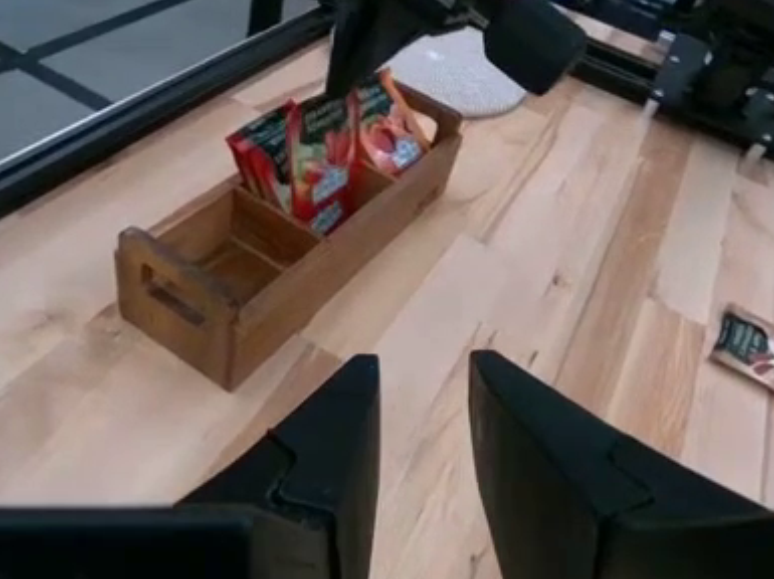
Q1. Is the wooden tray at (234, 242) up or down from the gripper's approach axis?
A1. down

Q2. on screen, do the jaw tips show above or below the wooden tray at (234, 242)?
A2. below

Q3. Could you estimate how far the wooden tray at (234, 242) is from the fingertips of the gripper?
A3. 11.8 inches

